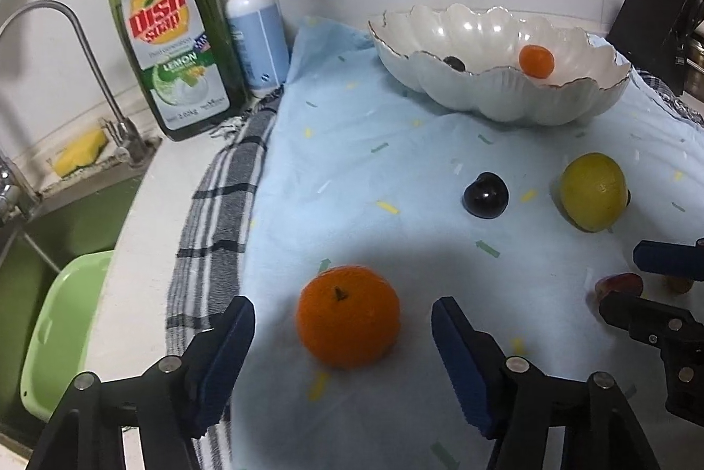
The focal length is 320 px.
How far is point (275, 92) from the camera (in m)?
0.345
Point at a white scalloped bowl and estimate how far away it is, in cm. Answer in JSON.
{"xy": [497, 98], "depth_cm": 20.2}
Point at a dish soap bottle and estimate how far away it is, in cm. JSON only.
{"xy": [171, 41], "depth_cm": 24.6}
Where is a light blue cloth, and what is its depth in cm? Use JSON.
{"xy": [372, 156], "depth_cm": 23.5}
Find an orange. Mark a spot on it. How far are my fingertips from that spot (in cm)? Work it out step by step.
Where the fingertips would meet: pixel (341, 302), depth: about 13.1 cm
Orange: pixel (349, 315), depth: about 12.1 cm
Forward = object depth - fingertip depth = 12.1 - 13.1 = -1.0 cm
Right of the fingertips: about 0.3 cm
Down from the fingertips: about 0.3 cm
Straight-line distance = sqrt(forward^2 + right^2 + down^2) = sqrt((-1.0)^2 + 0.3^2 + 0.3^2) = 1.1 cm
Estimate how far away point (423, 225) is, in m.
0.185
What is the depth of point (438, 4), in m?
0.363
